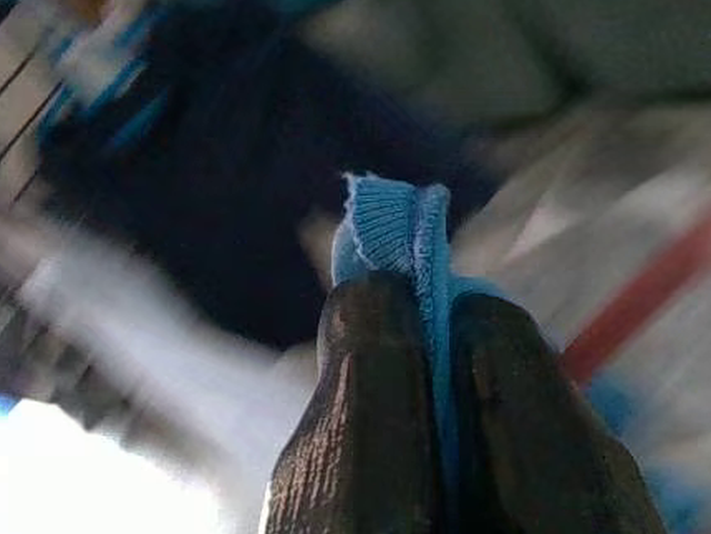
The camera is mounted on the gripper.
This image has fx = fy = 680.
> How much is the distance from the point at <367, 388> to the point at <348, 252> (inches)? Leave out the unit.
1.4
> Tell me the distance between the camera and the point at <647, 415>. Use inches. Leave out the unit.
34.1
> Please identify which of the point at <567, 382> and the point at <406, 208> is nearest the camera.
point at <567, 382>
> How far away from the viewer does the point at <332, 471> sit (inches)? Leave out the unit.
2.4
> How much distance separates the camera from the point at <516, 332> (inches)? Leave out the unit.
2.9
> Estimate, in the real 3D scene, the distance from the point at <332, 471> to the point at <406, 208>. Use inches. Leave out the unit.
1.8
